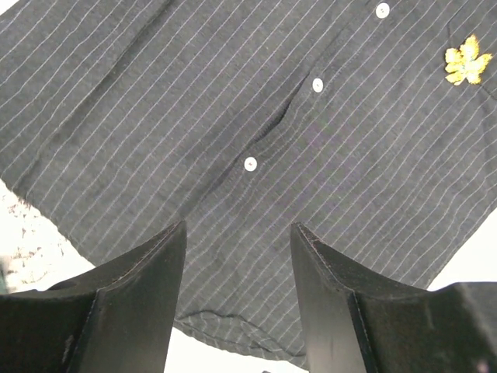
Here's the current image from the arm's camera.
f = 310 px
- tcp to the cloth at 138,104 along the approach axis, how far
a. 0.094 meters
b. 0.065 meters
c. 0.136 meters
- c
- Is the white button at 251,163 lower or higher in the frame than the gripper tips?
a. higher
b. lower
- a
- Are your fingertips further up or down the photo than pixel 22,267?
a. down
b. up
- b
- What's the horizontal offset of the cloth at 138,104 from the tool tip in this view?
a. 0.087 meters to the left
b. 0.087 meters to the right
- a
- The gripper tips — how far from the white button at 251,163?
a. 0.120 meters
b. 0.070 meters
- a
